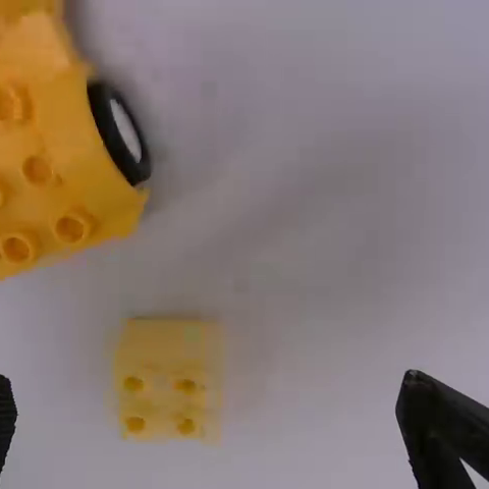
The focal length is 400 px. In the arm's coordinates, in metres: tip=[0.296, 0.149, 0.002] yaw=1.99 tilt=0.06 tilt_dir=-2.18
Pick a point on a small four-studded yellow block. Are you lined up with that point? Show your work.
Small four-studded yellow block: at (170, 382)
Going straight down, the gripper lands at: (208, 312)
Gap right in the image ~ -0.010 m
Gap up in the image ~ -0.012 m
Image right, in the arm's axes = (cos(yaw), sin(yaw)) = (cos(1.99), sin(1.99)) = (-0.407, 0.913)
Image up, in the arm's axes = (-sin(yaw), cos(yaw)) = (-0.913, -0.407)
Move = gap right * image right + gap up * image up = -0.010 * (-0.407, 0.913) + (-0.012) * (-0.913, -0.407) = (0.015, -0.004) m
New position = tip + move = (0.296, 0.149) + (0.015, -0.004) = (0.311, 0.145) m
Length of the move = sqrt(0.015**2 + (-0.004)**2) = 0.016 m
Lined up (within 0.02 m)? 0.016 < 0.02, so yes
